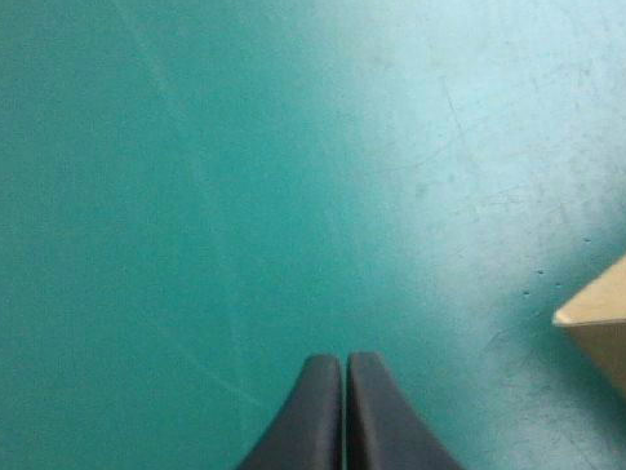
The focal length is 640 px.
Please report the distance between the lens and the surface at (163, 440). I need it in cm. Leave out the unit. 36.5
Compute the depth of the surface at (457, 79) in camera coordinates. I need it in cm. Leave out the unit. 36.5
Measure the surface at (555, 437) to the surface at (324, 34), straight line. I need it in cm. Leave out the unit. 26.1
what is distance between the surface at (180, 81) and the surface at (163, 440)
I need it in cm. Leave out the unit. 21.2
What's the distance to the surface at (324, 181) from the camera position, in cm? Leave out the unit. 37.0
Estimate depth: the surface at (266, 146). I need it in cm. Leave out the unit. 37.9
